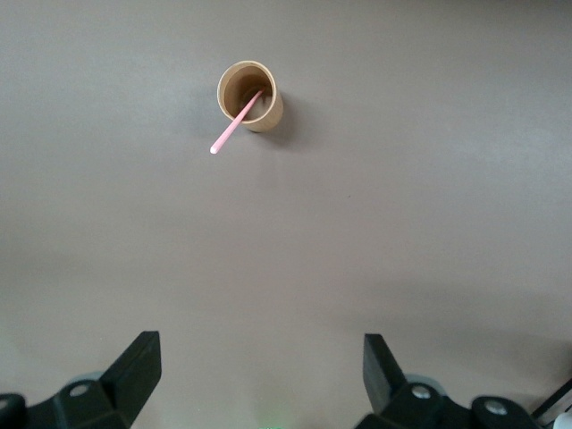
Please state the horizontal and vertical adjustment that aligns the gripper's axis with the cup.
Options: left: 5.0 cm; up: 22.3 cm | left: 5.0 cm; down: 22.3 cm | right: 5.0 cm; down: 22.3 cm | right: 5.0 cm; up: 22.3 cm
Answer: left: 5.0 cm; up: 22.3 cm
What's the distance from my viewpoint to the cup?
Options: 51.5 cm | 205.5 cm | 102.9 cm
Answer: 51.5 cm
